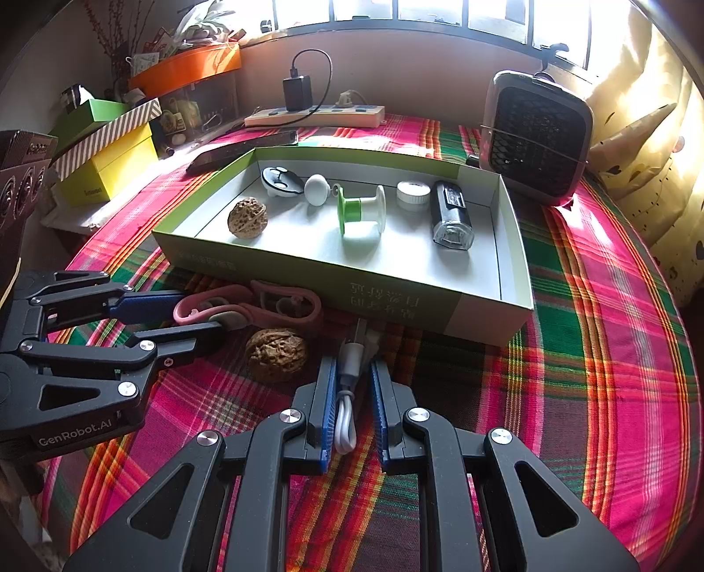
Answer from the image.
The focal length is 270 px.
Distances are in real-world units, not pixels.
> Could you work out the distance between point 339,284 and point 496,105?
Around 9.3in.
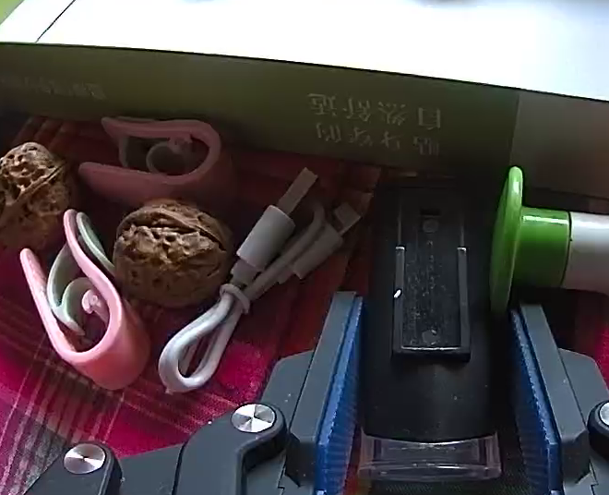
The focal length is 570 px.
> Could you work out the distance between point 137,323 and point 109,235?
Around 1.5in.
